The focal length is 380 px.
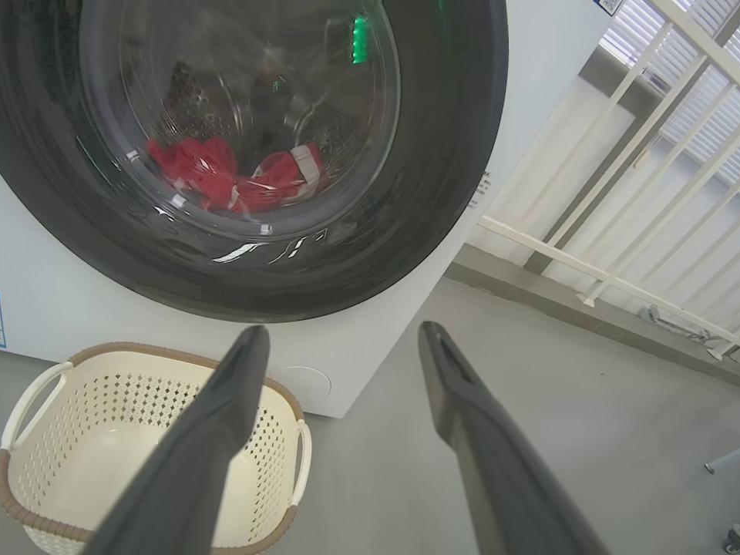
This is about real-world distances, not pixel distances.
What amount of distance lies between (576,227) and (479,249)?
0.42 m

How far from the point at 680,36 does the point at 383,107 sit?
1.47 metres

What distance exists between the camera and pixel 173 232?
0.42 meters

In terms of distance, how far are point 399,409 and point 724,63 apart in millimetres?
1552

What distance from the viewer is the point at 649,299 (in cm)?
190.6

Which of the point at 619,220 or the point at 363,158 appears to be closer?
the point at 363,158

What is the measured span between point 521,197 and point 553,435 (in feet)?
3.13

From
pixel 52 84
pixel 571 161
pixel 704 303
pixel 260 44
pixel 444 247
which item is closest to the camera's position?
pixel 52 84

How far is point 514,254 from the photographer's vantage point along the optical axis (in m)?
1.88

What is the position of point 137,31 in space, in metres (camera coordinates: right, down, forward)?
(-0.244, -0.259, 0.386)

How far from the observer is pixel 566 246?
1.75 meters

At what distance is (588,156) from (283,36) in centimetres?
148.8

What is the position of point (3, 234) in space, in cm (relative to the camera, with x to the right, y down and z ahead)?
(-42.2, -5.0, 40.4)

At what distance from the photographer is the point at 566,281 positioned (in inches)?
75.46

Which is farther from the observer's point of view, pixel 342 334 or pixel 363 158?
pixel 342 334

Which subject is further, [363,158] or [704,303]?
[704,303]

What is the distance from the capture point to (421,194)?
40.8cm

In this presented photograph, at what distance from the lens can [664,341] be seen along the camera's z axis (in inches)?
76.40

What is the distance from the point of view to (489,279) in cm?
158.2

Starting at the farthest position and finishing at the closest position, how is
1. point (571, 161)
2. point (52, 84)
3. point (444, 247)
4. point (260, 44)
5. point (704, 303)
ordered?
point (704, 303)
point (571, 161)
point (444, 247)
point (260, 44)
point (52, 84)

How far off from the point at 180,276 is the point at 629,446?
132.9cm

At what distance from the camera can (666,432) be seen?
131.0 cm

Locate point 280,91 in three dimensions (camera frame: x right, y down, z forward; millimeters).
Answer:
(-108, -223, 455)
